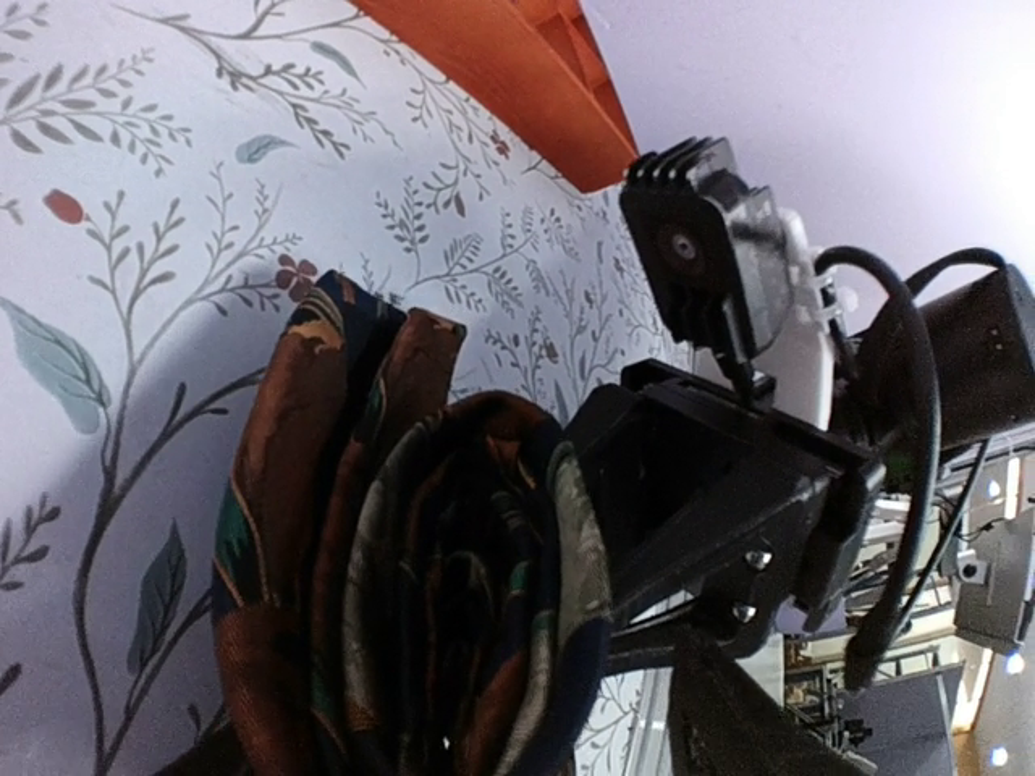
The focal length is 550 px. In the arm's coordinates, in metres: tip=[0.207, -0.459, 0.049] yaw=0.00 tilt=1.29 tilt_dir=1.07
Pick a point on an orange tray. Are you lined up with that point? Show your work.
Orange tray: pixel (502, 65)
Spot straight below the gripper: (353, 657)
Error right in the picture ≈ 0.011 m
Error up in the picture ≈ 0.253 m
Picture right, in the arm's axes = (cos(yaw), sin(yaw)) = (cos(0.00), sin(0.00)) = (1.000, 0.000)
Picture up, in the arm's axes = (-sin(yaw), cos(yaw)) = (0.000, 1.000)
Move = error right × picture right + error up × picture up = 0.011 × (1.000, 0.000) + 0.253 × (0.000, 1.000) = (0.011, 0.253) m
Goal = tip + move = (0.207, -0.459) + (0.011, 0.253) = (0.218, -0.206) m
Distance to move = √(0.011² + 0.253²) = 0.253 m
Lined up (within 0.02 m)? 0.253 ≥ 0.02, so no
